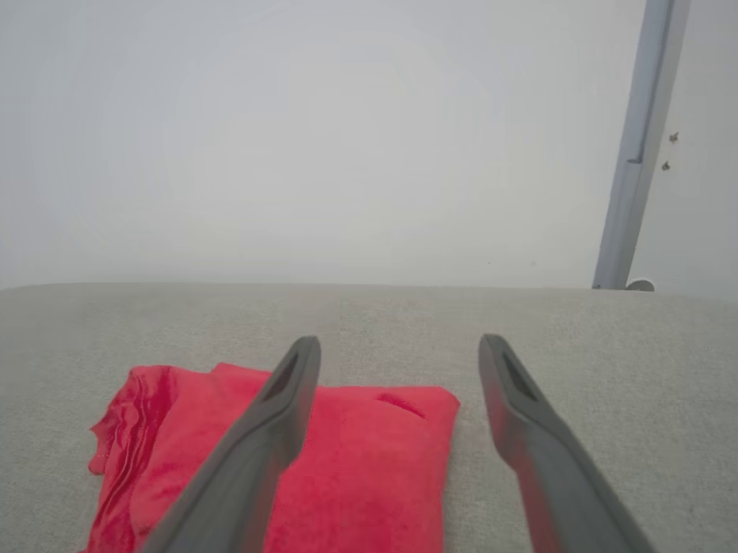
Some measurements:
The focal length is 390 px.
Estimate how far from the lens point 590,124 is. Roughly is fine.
Point 590,124 sits about 50 cm away.
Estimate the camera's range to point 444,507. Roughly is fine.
22 cm.
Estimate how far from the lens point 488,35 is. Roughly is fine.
47 cm, roughly.
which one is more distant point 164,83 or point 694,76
Point 164,83, it's more distant.
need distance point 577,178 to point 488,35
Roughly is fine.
approx 23 cm
